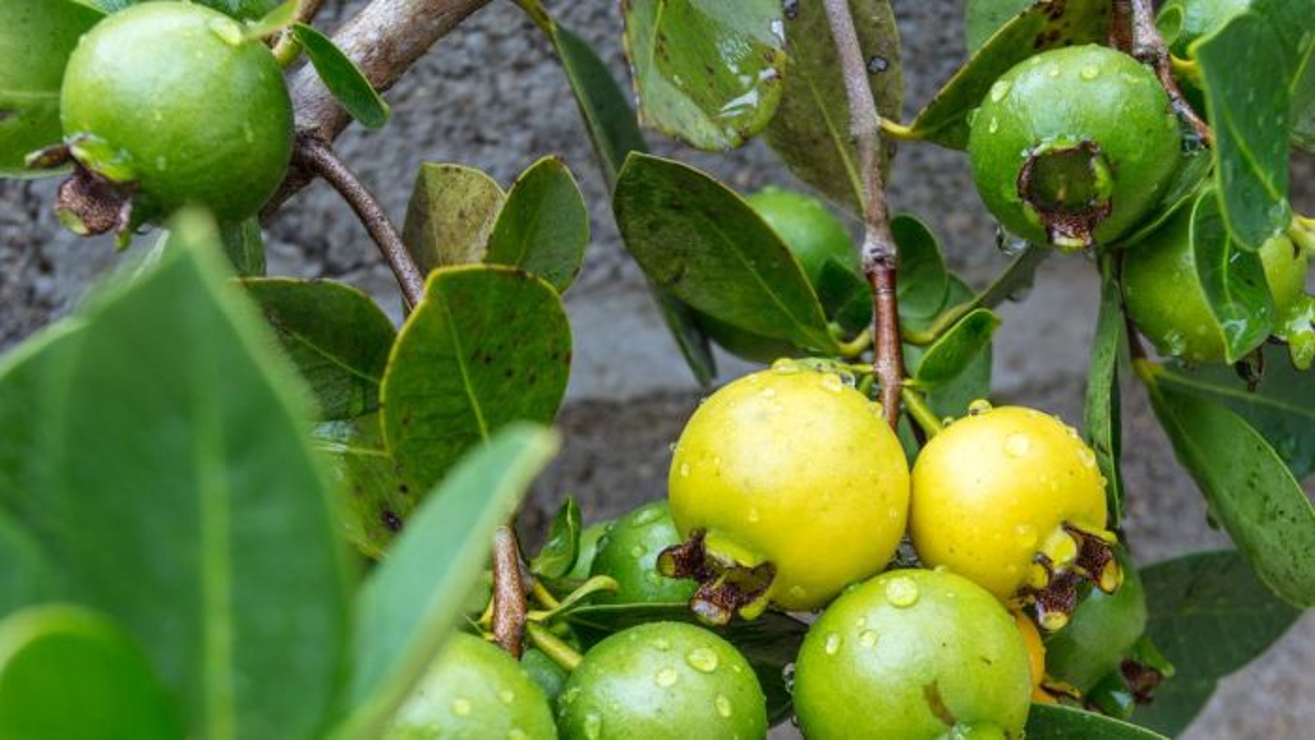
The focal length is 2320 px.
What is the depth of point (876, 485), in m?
0.286
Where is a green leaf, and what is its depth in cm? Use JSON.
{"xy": [1107, 393], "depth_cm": 32.0}
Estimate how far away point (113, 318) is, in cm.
18.9
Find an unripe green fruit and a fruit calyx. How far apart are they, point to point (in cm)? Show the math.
Unripe green fruit: pixel (1073, 147), depth ≈ 29.6 cm
Fruit calyx: pixel (718, 581), depth ≈ 28.9 cm
Difference across the image ≈ 7.1 cm
Depth difference = 29.6 - 28.9 = 0.7 cm
Distance = √(difference across the image² + depth difference²) = √(7.1² + 0.7²) = 7.1 cm
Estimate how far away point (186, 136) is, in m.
0.284
